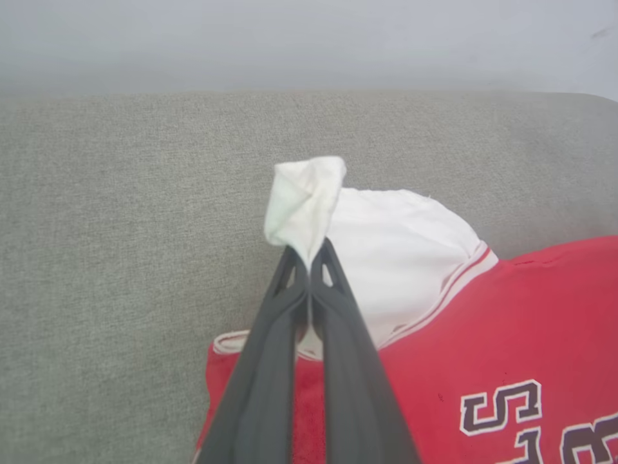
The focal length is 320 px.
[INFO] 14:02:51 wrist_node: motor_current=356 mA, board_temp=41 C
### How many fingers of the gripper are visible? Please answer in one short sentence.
Two gripper fingers are visible.

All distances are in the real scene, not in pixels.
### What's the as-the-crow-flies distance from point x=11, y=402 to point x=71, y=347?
roughly 3.6 centimeters

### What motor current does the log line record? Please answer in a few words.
356 mA

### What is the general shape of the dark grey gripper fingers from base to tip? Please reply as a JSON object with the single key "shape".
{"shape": "tapered"}

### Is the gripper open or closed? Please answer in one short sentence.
The gripper is closed.

